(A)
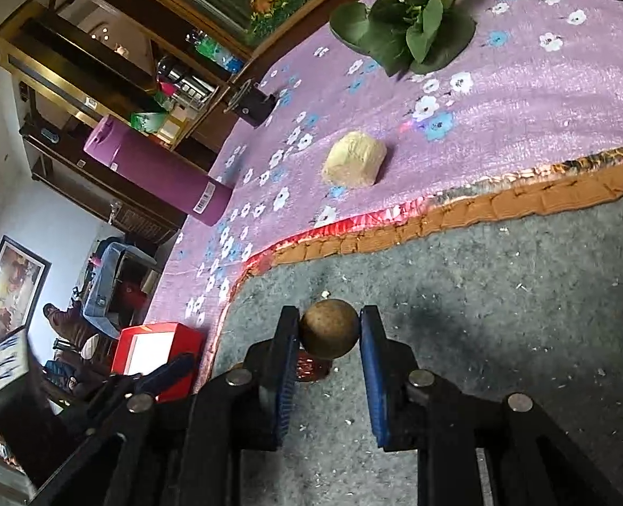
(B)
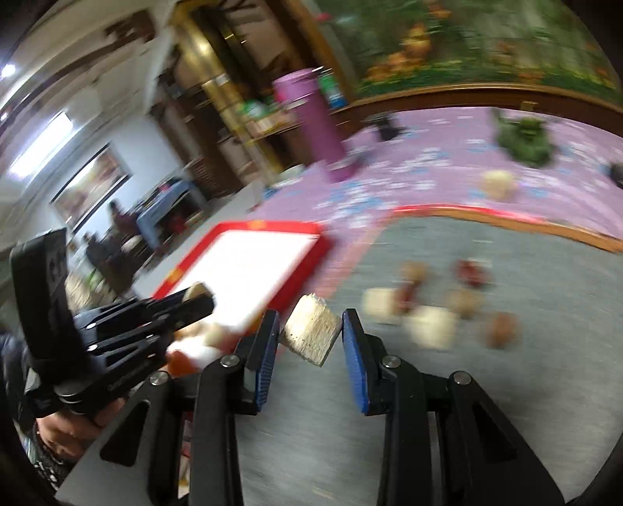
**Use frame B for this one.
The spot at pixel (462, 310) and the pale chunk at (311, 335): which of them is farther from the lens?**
spot at pixel (462, 310)

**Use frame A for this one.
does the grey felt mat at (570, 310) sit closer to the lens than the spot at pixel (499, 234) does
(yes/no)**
yes

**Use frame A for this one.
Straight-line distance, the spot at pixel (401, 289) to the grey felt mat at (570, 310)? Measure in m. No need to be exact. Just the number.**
0.08

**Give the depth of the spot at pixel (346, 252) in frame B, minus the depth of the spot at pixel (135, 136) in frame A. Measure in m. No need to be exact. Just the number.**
-0.09

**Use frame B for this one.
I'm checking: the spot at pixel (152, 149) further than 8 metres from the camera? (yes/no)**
no

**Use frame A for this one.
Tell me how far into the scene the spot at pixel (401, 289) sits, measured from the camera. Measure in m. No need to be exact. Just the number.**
0.16

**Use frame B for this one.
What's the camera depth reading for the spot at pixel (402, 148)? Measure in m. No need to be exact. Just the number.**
0.42

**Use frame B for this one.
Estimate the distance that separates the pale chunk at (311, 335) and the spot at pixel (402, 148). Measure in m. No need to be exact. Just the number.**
0.44

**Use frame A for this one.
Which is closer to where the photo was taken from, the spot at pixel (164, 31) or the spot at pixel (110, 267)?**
spot at pixel (164, 31)

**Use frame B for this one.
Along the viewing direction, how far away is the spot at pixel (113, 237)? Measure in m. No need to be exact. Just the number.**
2.90

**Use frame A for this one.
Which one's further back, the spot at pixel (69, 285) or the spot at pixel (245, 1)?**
spot at pixel (69, 285)

